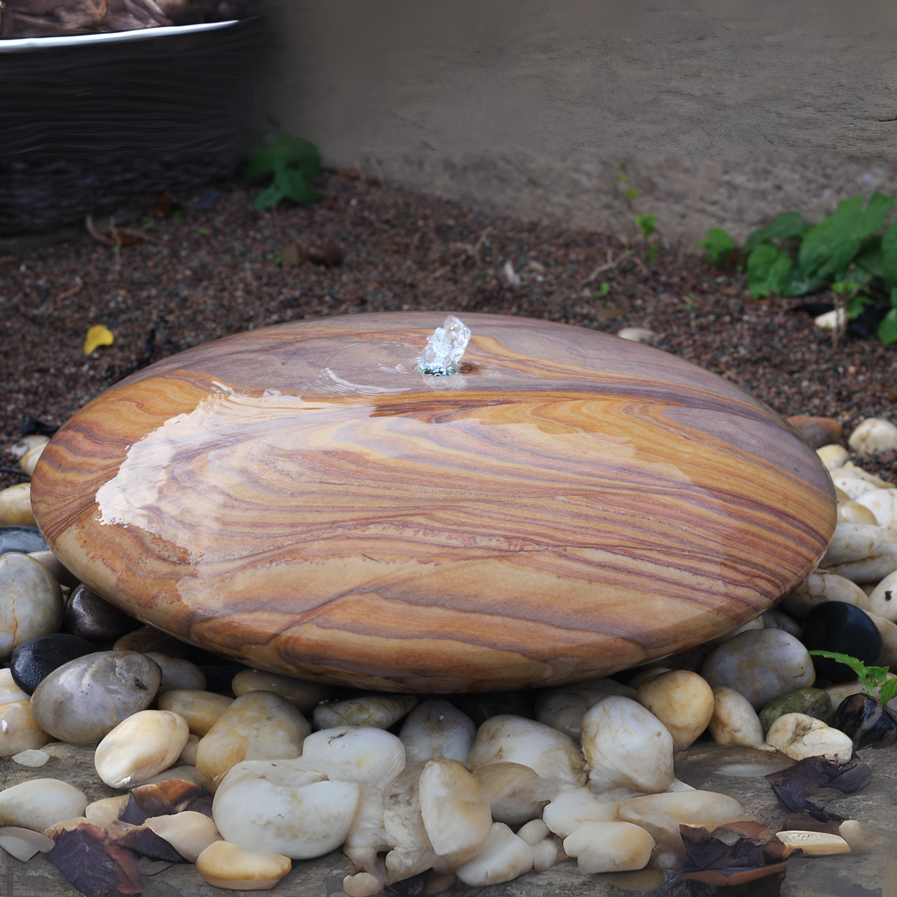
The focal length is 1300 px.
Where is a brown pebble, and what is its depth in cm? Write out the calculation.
Position in the image: (153, 643)
Opposite edges: (119, 639), (189, 648)
Size in pixels = sqrt((189 - 119)^2 + (648 - 639)^2) = 71 px
Physical size: about 5.1 cm
Distance = focal length * physical size / size in pixels = 1300 * 5.1 / 71 = 93.4 cm
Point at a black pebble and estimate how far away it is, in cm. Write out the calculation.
Position in the image: (45, 657)
Opposite edges: (12, 673), (82, 639)
Size in pixels = sqrt((82 - 12)^2 + (673 - 639)^2) = 78 px
Physical size: about 5.5 cm
Distance = focal length * physical size / size in pixels = 1300 * 5.5 / 78 = 91.7 cm
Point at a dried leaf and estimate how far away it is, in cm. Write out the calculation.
Position in the image: (734, 874)
Opposite edges: (683, 877), (786, 868)
Size in pixels = sqrt((786 - 683)^2 + (877 - 868)^2) = 103 px
Physical size: about 5.6 cm
Distance = focal length * physical size / size in pixels = 1300 * 5.6 / 103 = 70.7 cm
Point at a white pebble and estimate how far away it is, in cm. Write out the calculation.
Position in the image: (283, 808)
Opposite edges: (213, 801), (354, 817)
Size in pixels = sqrt((354 - 213)^2 + (817 - 801)^2) = 142 px
Physical size: about 8.4 cm
Distance = focal length * physical size / size in pixels = 1300 * 8.4 / 142 = 76.9 cm
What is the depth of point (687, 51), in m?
0.747
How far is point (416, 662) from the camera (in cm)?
79.8
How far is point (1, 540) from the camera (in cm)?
108.1
